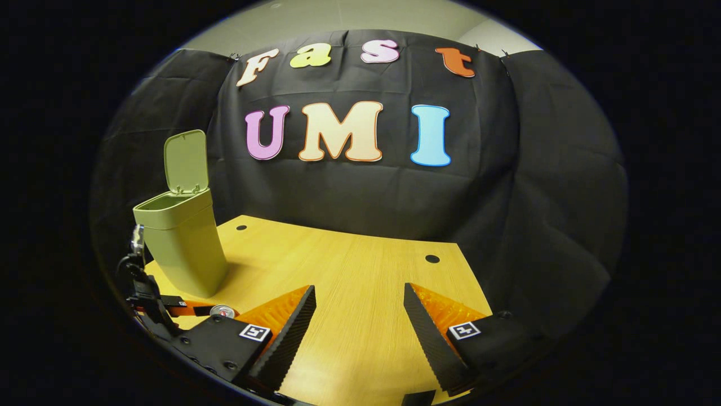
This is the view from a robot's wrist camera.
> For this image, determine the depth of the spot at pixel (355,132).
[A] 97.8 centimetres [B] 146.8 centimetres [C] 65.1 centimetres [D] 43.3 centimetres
C
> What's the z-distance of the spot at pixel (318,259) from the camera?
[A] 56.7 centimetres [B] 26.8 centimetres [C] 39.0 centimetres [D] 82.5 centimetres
A
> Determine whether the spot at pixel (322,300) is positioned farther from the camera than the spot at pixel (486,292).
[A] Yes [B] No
B
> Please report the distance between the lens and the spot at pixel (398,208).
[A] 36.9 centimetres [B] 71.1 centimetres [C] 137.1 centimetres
B
